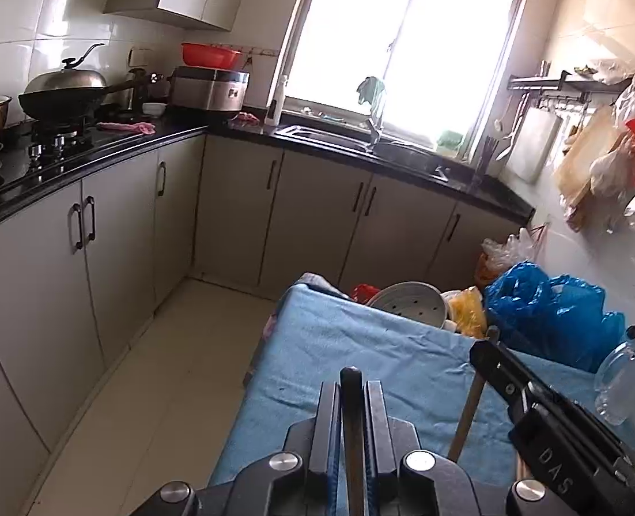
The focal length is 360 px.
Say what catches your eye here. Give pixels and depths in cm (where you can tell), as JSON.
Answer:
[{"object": "dark-tipped chopstick", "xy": [353, 486]}, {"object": "blue-clothed desk", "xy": [385, 353], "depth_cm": 48.1}]

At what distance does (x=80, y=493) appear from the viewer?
0.685 m

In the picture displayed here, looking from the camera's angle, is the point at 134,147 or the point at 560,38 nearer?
the point at 134,147

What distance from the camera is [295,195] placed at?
4.844 ft

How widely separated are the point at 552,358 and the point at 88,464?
1.346m

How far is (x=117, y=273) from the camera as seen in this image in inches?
40.89

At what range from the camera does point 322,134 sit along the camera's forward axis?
5.408 feet

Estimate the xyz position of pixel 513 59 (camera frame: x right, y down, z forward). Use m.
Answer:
(1.009, -1.120, 1.490)

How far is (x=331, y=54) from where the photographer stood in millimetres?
1783

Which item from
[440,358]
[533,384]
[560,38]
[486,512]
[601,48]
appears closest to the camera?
[486,512]

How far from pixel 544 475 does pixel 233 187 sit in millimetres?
1536

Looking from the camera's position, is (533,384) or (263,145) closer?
(533,384)

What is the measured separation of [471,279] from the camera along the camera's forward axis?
4.896ft

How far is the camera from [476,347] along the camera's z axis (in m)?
0.182

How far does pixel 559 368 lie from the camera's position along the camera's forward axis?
1.786 feet

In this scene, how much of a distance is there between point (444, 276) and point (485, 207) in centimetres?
36.4

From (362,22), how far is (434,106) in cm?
63.9

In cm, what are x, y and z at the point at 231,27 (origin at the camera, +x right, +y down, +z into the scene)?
(-51.3, -131.1, 166.2)
